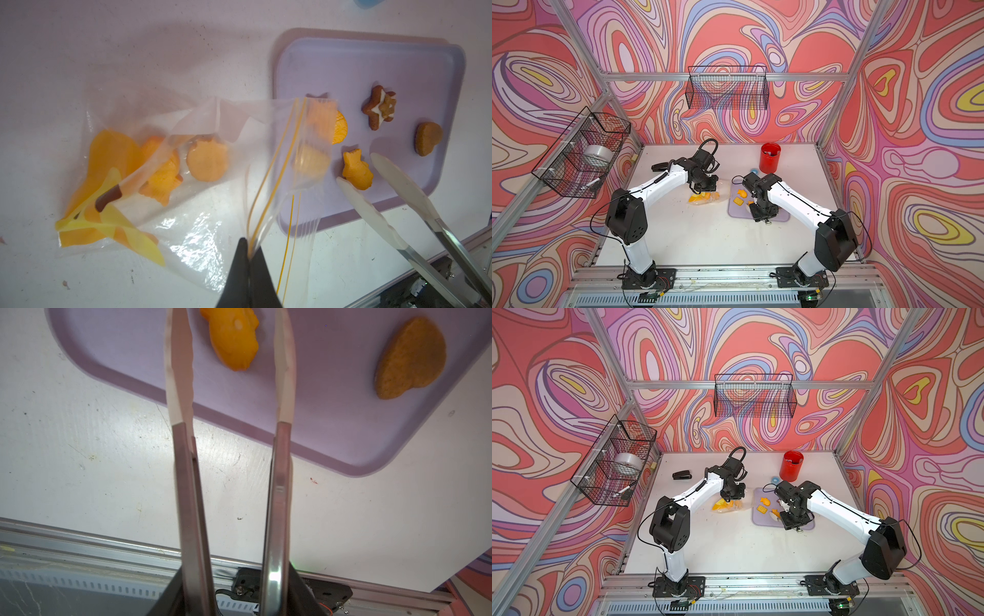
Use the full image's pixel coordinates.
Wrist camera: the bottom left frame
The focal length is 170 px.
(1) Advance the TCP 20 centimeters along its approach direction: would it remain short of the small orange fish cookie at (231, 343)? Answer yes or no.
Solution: No
